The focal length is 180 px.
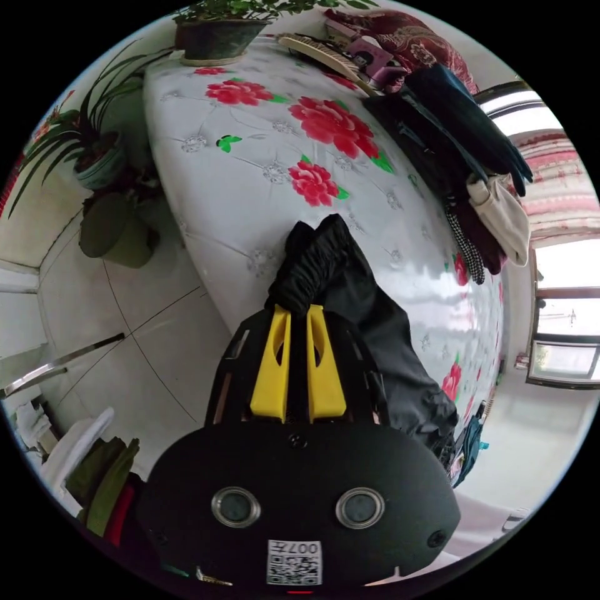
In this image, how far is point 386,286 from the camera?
0.885 feet

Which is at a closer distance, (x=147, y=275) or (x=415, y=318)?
(x=415, y=318)

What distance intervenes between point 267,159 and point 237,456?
287 millimetres

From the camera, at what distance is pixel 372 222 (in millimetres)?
258

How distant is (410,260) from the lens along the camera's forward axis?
298 mm

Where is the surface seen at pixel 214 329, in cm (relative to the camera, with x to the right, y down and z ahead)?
(-50.1, 13.5, 92.9)

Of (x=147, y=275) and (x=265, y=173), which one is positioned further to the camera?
(x=147, y=275)

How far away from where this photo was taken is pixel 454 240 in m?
0.41

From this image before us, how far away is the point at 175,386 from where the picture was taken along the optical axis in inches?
33.11

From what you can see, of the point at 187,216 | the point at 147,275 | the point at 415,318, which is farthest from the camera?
the point at 147,275

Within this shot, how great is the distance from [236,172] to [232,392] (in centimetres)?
23.3

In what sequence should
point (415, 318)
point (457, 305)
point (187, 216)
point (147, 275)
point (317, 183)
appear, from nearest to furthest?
point (187, 216)
point (317, 183)
point (415, 318)
point (457, 305)
point (147, 275)

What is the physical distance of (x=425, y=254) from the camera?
32.4cm

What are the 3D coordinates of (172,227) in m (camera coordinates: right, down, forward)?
(-0.783, -0.469, 0.824)

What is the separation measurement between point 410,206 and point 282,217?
30.9 centimetres

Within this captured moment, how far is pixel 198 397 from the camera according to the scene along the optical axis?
90.0cm

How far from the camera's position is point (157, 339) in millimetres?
795

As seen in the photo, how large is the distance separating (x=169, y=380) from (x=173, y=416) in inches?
11.01

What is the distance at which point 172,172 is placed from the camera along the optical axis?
0.15 m

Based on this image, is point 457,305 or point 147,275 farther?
point 147,275

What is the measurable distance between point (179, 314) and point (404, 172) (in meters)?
1.15

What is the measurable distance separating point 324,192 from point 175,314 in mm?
986

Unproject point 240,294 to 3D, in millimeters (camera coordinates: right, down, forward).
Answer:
(-67, -12, 182)
